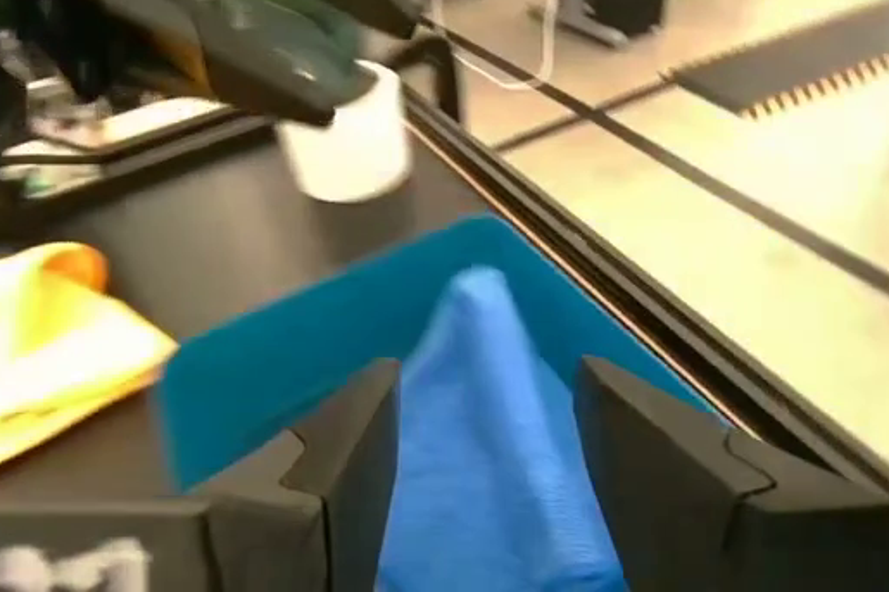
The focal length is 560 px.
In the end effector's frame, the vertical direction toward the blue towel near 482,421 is down.
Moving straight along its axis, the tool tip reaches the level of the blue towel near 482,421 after 12.4 cm.
